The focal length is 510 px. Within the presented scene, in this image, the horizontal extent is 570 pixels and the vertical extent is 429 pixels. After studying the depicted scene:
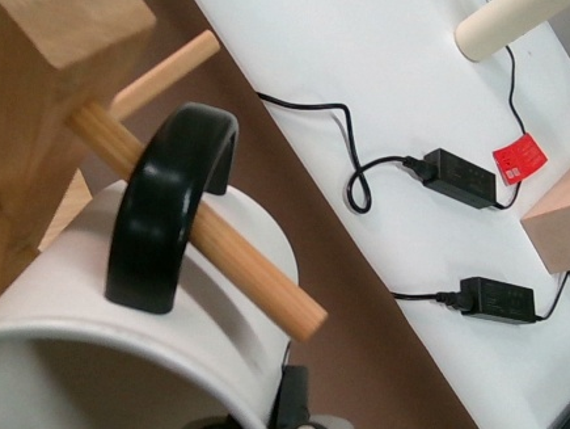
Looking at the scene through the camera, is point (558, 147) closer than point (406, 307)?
No

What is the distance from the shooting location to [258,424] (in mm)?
120

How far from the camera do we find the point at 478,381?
611 millimetres

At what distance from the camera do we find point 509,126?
0.788 m

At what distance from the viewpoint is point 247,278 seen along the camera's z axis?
110 millimetres

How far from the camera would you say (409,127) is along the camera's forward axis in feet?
2.183

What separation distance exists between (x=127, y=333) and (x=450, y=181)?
587mm

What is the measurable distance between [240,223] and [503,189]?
2.194ft

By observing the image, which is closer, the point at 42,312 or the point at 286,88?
the point at 42,312

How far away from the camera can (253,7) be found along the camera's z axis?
582mm

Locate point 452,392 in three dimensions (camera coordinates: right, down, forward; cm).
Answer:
(19.3, 20.4, 57.6)

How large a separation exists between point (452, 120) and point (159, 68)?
589 mm

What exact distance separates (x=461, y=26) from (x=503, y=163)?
0.726 feet

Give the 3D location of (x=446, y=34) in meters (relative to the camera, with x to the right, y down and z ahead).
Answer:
(0.248, -0.276, 0.763)

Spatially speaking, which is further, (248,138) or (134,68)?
(248,138)

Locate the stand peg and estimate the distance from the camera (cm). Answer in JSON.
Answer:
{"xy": [198, 230], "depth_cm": 11.2}

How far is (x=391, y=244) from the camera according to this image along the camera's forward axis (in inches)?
23.50

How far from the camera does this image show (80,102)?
11.7cm
